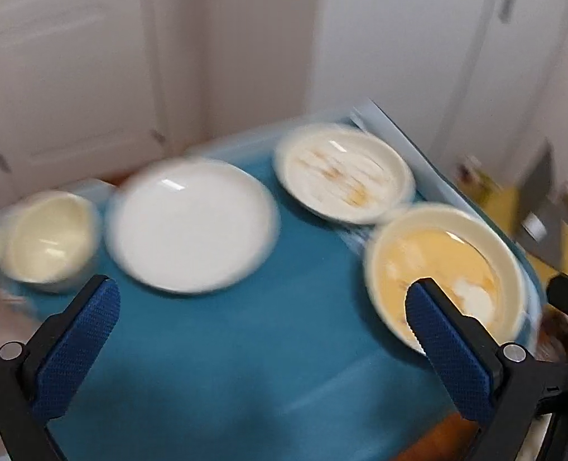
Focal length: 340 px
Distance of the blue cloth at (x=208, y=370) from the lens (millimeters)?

296

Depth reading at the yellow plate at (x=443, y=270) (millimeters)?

375

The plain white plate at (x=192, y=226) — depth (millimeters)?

387

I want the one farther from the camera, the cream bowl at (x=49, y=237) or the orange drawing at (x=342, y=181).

orange drawing

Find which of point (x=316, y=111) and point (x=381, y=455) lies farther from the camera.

point (x=316, y=111)

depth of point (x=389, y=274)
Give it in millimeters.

369

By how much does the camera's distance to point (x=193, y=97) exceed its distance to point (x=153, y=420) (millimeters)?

1059

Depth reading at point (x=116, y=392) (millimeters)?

266

